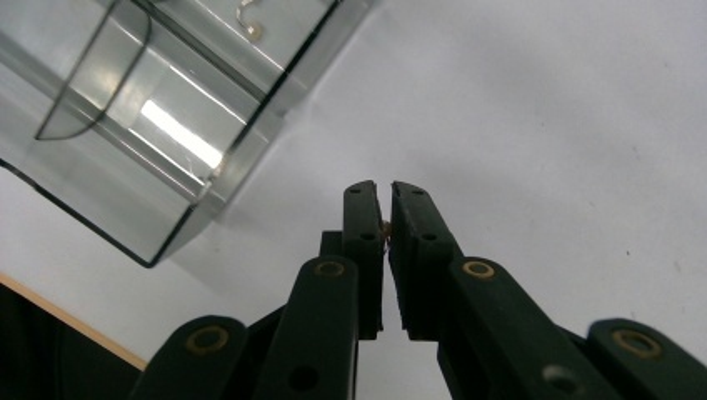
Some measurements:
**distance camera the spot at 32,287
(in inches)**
6.5 inches

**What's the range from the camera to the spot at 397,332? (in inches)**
6.4 inches

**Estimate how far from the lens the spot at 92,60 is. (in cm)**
14.1 centimetres

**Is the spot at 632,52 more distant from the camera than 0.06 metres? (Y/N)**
Y

